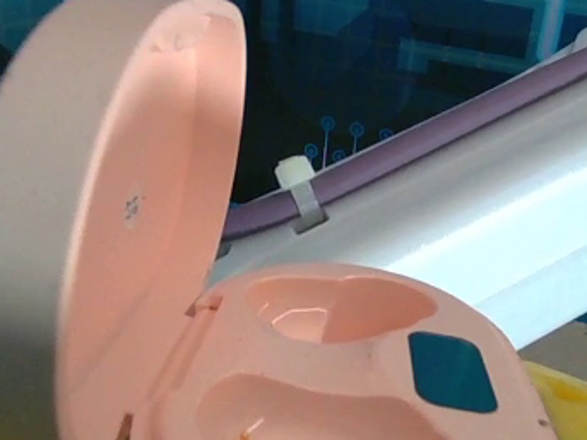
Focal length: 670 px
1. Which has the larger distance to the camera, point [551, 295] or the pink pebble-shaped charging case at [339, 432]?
Point [551, 295] is deeper.
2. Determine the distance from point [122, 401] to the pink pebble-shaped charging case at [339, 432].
Roughly 0.023 m in a straight line.
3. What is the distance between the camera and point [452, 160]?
Estimated at 0.151 m.
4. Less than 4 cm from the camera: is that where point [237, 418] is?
No
